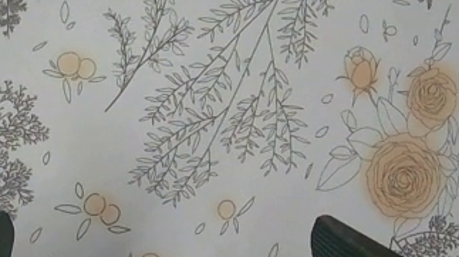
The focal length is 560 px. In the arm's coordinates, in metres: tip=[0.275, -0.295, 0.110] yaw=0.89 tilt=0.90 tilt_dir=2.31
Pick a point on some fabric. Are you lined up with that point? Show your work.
Fabric: pixel (171, 39)
Spot straight below the gripper: (119, 201)
Error right in the picture ≈ 0.022 m
Error up in the picture ≈ 0.071 m
Picture right, in the arm's axes = (cos(yaw), sin(yaw)) = (cos(0.89), sin(0.89)) = (0.629, 0.777)
Picture up, in the arm's axes = (-sin(yaw), cos(yaw)) = (-0.777, 0.629)
Move = error right × picture right + error up × picture up = 0.022 × (0.629, 0.777) + 0.071 × (-0.777, 0.629) = (-0.041, 0.062) m
Goal = tip + move = (0.275, -0.295) + (-0.041, 0.062) = (0.234, -0.233) m
Length of the move = √((-0.041)² + 0.062²) = 0.074 m
Lined up (within 0.02 m)? 0.074 ≥ 0.02, so no
